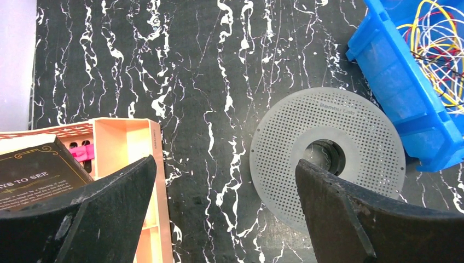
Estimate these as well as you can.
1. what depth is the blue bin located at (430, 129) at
27.2 cm
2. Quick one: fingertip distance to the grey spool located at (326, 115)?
22.2 cm
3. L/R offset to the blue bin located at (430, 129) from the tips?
right 23.9 cm
